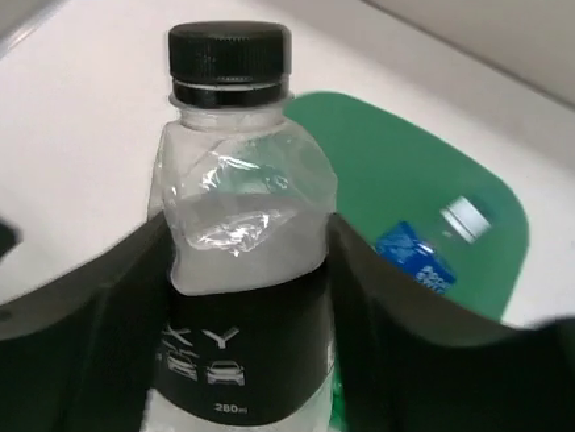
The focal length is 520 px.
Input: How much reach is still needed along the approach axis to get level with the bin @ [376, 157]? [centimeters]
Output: 19.0 centimeters
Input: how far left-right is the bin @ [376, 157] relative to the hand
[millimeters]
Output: 91 millimeters to the right
